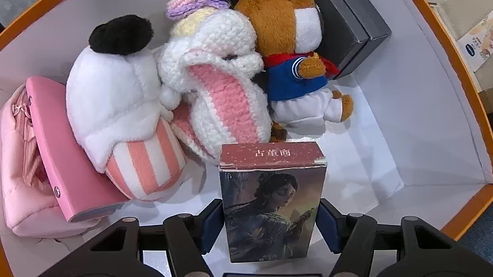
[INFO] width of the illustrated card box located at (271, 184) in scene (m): 0.047
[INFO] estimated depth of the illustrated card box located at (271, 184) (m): 0.114
